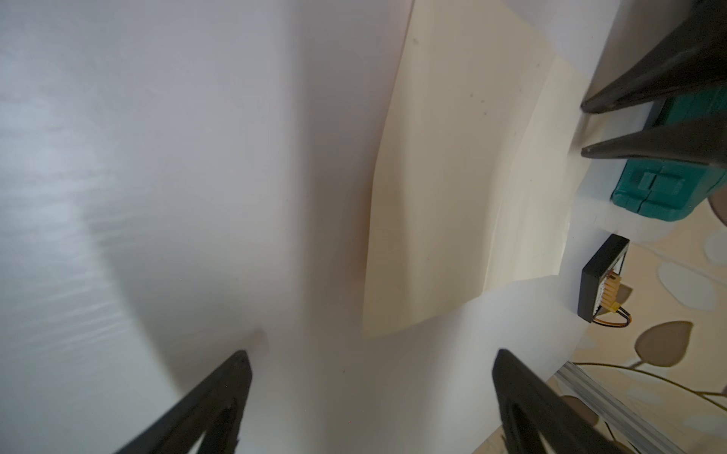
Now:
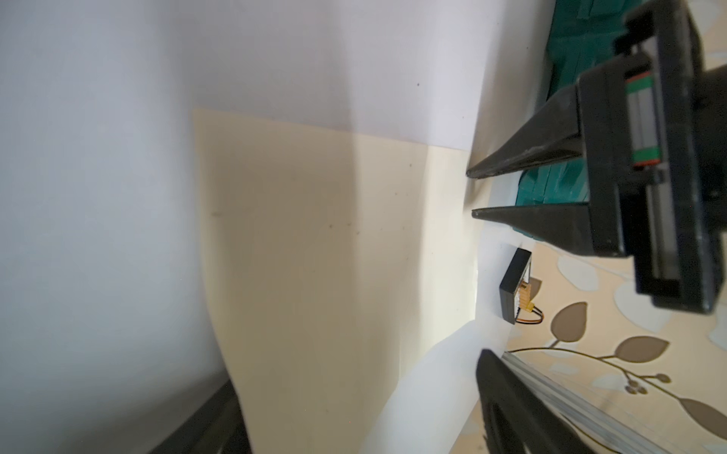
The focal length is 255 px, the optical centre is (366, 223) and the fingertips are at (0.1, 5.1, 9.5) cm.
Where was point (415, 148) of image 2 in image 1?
[546, 49]
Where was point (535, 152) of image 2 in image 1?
[682, 59]
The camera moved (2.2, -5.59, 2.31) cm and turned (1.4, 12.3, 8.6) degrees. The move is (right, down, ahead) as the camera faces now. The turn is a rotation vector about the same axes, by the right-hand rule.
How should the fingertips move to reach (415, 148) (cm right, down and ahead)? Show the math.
Match in image 1: (546, 49)
Lens distortion: small
Corrected for the turn = (546, 49) rotated by (-1.4, -12.3, -8.6) degrees = (449, 57)
Disparity in y = 57 − 148 = -91 px
Pixels from centre = 57 − 223 = -166 px
Depth = (focal length × move down − pixels from centre × move ahead) ÷ disparity = (255 × (-5.59) − (-166) × 2.31) ÷ (-91) = (-1425.45 − (-383.46)) ÷ (-91) = -1041.99 ÷ (-91) = 11.5 cm
Right of the camera ≈ 2.2 cm
Down from the camera ≈ -3.2 cm
Offset = (right, down, depth) − fingertips = (2.2, -3.2, 11.5) − (0.1, 5.1, 9.5) = (2.1, -8.3, 2.0) cm
Between the fingers? no
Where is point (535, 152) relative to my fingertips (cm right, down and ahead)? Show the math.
Match in image 1: (682, 59)
Lens distortion: small
Corrected for the turn = (682, 59) rotated by (-1.4, -12.3, -8.6) degrees = (548, 64)
Disparity in y = 64 − 152 = -88 px
Pixels from centre = 64 − 223 = -159 px
Depth = (focal length × move down − pixels from centre × move ahead) ÷ disparity = (255 × (-5.59) − (-159) × 2.31) ÷ (-88) = (-1425.45 − (-367.29)) ÷ (-88) = -1058.16 ÷ (-88) = 12.0 cm
Right of the camera ≈ 8.0 cm
Down from the camera ≈ -3.1 cm
Offset = (right, down, depth) − fingertips = (8.0, -3.1, 12.0) − (0.1, 5.1, 9.5) = (7.9, -8.2, 2.5) cm
Between the fingers? no
